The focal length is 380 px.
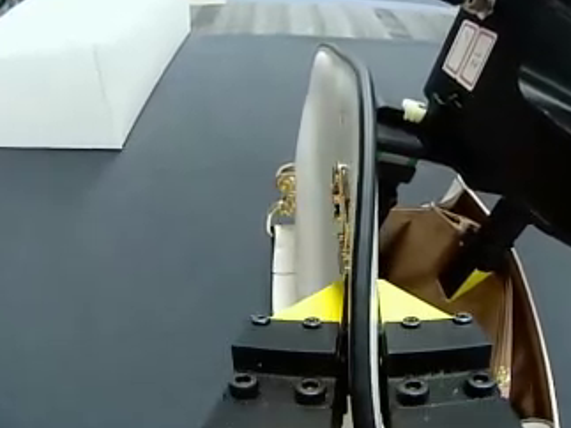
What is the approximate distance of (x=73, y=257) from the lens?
343 mm

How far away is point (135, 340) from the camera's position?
11.48 inches

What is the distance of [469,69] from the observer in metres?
0.123

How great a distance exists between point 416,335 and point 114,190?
400 millimetres

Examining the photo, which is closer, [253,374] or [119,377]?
[253,374]

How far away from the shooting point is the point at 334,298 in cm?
10.8

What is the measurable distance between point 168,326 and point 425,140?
10.10 inches

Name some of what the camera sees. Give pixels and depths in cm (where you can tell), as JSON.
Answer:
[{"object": "bag", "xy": [529, 359]}, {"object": "dark bench", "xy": [62, 262], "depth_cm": 33.7}, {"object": "gold fitting", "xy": [285, 198]}, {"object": "white box", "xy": [62, 57], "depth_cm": 35.5}]

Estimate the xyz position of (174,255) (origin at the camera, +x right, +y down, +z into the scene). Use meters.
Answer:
(-0.108, 0.042, 0.351)

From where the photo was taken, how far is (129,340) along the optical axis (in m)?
0.291

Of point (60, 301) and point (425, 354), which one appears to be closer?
point (425, 354)

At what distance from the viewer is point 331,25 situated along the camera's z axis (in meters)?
0.738

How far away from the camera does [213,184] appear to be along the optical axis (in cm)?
41.4

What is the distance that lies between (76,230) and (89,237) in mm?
21

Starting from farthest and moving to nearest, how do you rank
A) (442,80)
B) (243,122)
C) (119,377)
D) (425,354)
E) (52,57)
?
(243,122) > (52,57) > (119,377) > (442,80) > (425,354)

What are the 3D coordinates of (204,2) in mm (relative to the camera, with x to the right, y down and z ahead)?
(-237, -534, 854)

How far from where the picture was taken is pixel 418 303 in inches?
3.86

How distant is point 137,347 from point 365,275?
0.858 ft
